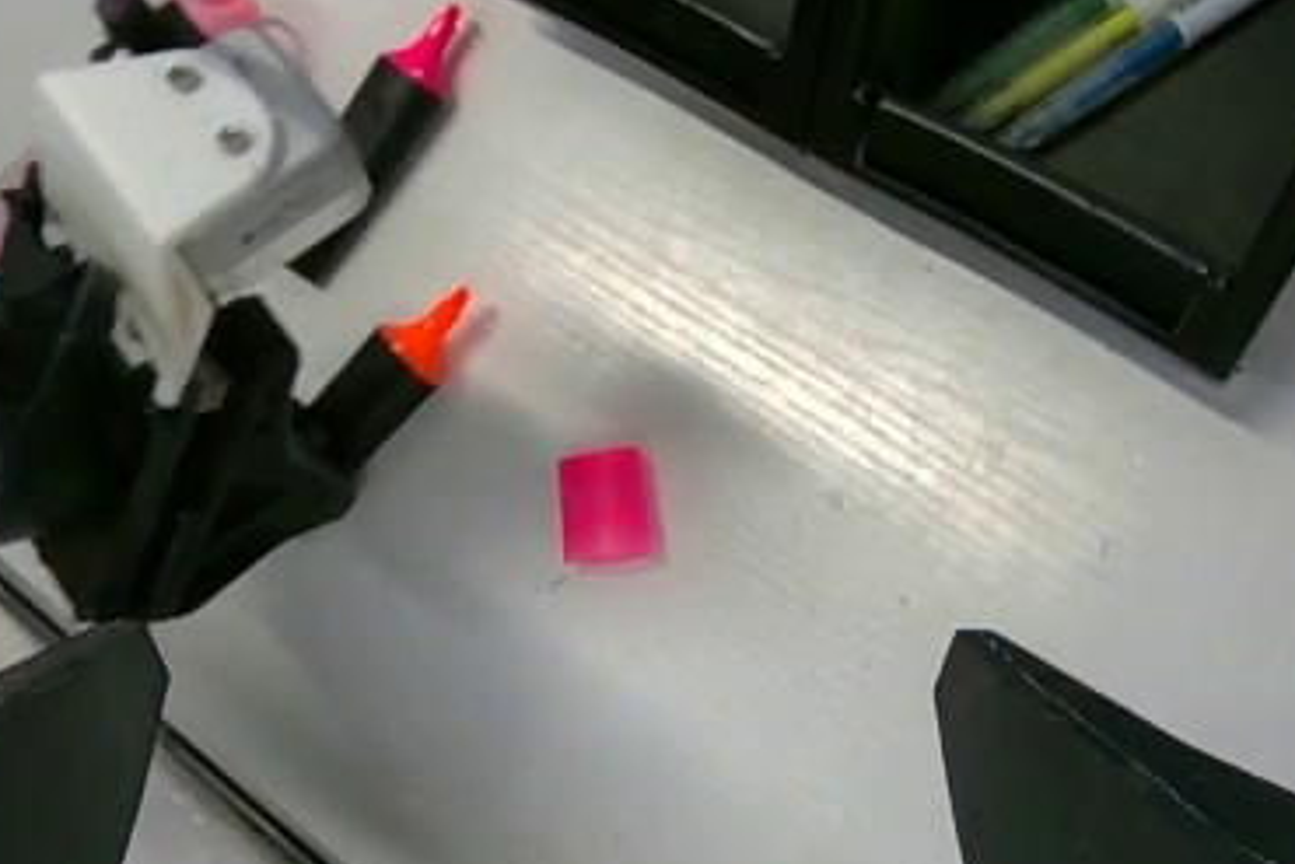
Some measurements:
Width of the pink cap @ (607,487) please.
=> 0.027 m.
How far is the pink cap @ (607,487) from where the picture was taken?
=> 0.388 m.
depth of the orange cap @ (418,341)
=> 0.421 m.
